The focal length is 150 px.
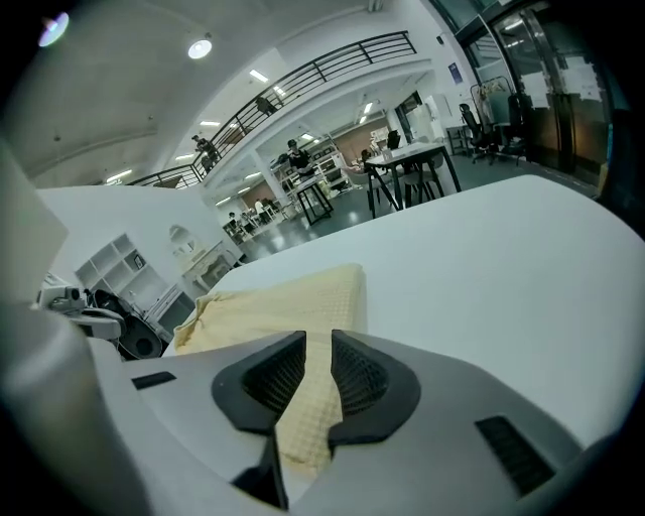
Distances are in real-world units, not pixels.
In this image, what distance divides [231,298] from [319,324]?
0.27 meters

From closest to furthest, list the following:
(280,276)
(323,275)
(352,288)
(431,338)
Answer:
(431,338), (352,288), (323,275), (280,276)

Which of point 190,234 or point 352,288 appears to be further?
point 190,234

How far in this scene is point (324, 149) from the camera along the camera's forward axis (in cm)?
386.2

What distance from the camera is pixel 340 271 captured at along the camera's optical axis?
255 mm

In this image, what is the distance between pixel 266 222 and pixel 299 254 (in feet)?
19.59

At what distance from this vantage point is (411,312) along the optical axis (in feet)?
0.46

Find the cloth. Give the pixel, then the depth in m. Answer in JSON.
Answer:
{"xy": [282, 297], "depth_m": 0.270}

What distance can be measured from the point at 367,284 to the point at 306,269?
16.8 cm

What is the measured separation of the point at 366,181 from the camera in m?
1.70

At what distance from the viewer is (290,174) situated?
14.322ft

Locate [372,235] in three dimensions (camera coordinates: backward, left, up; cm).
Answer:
(-31.7, -11.4, 4.2)

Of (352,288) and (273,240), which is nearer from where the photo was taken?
(352,288)

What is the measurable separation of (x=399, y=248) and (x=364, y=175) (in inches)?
68.85

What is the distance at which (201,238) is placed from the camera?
9.231 ft

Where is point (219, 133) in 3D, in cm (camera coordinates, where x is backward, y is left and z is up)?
(-369.1, 330.9, 401.4)

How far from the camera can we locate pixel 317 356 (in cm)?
15.7

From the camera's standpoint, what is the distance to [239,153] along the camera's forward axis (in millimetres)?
3884
